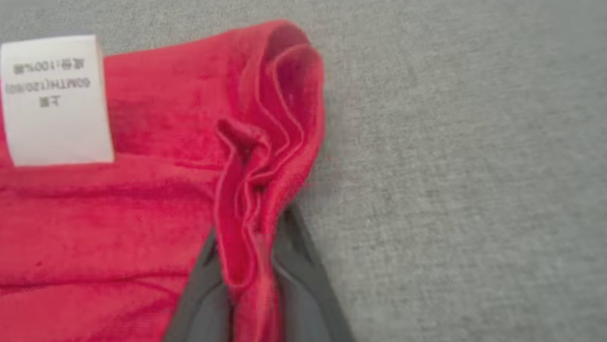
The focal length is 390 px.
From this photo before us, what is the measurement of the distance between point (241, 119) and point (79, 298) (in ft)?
0.192

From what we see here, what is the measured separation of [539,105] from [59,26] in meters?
0.198

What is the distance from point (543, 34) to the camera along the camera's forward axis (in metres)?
0.125

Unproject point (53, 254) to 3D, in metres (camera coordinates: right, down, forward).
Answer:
(-0.062, 0.021, 0.089)

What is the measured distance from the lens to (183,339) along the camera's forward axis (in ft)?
0.199

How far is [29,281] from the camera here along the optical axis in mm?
87

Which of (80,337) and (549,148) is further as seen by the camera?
(549,148)

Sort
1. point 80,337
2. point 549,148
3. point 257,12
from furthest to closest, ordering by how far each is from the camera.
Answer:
point 257,12 > point 549,148 > point 80,337

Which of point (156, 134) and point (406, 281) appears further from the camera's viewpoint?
point (156, 134)

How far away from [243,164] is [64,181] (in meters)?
0.049

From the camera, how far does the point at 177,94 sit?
4.40 inches

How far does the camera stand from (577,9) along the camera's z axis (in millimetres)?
130

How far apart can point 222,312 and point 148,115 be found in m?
0.067

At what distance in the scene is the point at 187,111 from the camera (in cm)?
10.9

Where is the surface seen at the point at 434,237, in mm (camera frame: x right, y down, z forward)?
(28, 15, 91)

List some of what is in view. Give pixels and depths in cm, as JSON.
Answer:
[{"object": "white care label", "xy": [56, 100], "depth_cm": 9.2}, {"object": "pinched red fabric", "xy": [253, 235], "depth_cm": 8.1}]

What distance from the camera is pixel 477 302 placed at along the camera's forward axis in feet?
0.270

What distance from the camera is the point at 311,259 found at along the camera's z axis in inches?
3.07
